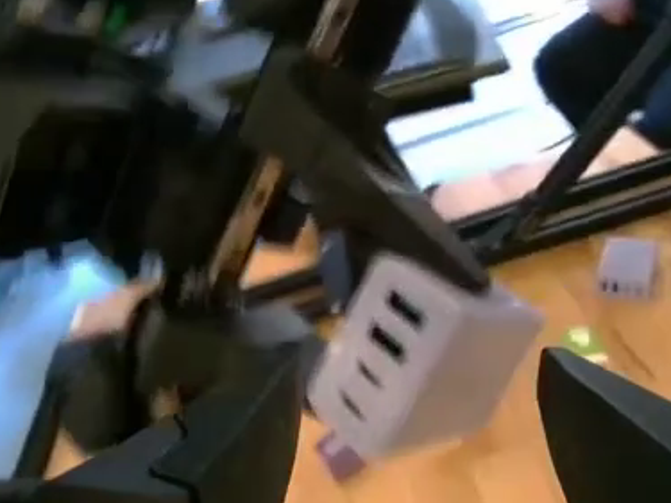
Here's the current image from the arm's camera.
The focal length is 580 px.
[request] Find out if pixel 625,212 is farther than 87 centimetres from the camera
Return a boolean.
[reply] false
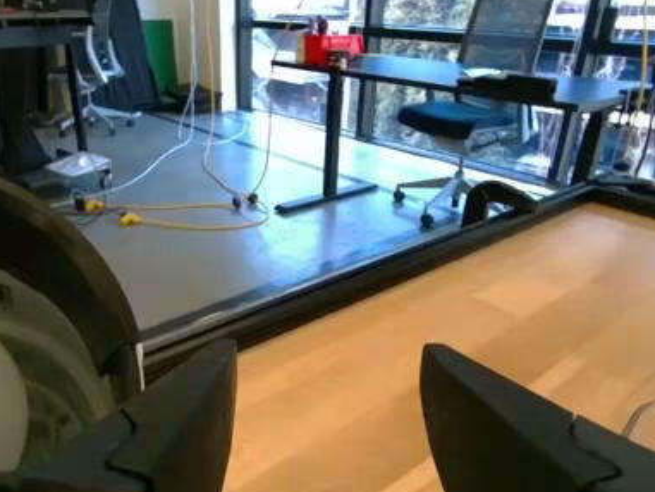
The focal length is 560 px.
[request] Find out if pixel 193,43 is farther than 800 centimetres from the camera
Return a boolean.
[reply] false
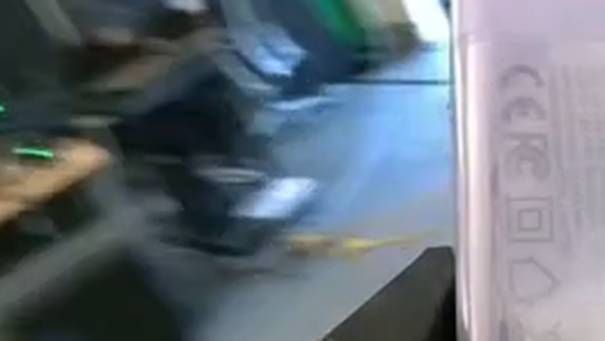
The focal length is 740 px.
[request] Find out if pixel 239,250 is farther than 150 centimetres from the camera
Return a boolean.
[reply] true
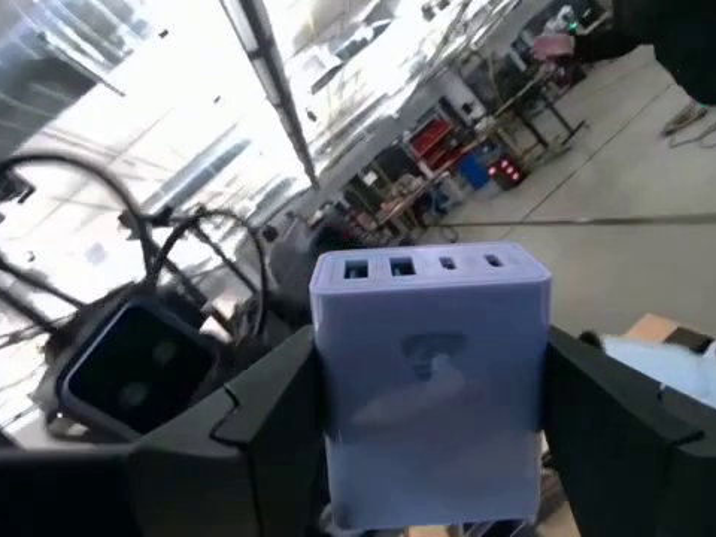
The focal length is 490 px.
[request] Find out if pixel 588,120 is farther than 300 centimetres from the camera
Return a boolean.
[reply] true
